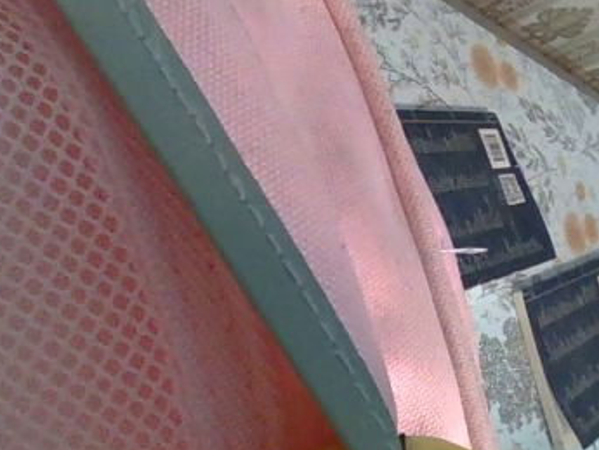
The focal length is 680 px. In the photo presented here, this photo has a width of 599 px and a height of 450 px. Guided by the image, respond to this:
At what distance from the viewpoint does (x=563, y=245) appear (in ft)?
1.945

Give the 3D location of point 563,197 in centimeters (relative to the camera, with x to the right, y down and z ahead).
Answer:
(24.9, -2.6, 61.5)

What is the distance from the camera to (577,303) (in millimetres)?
569

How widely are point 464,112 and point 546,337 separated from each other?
0.191 m

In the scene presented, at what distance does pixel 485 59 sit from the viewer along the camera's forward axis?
57.1 centimetres

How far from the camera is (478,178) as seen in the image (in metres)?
0.494

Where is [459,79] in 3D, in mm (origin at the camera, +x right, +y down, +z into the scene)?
(129, -118, 534)

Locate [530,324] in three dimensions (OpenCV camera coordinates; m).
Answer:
(0.179, 0.077, 0.508)

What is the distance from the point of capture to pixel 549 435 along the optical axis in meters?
0.505

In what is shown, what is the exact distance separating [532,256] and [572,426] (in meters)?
0.133

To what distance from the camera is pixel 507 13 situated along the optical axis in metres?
0.625

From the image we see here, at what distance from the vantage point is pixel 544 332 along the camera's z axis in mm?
518

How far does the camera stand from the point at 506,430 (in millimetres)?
467

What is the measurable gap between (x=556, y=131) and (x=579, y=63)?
135 mm

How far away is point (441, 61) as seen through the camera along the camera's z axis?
0.523 metres
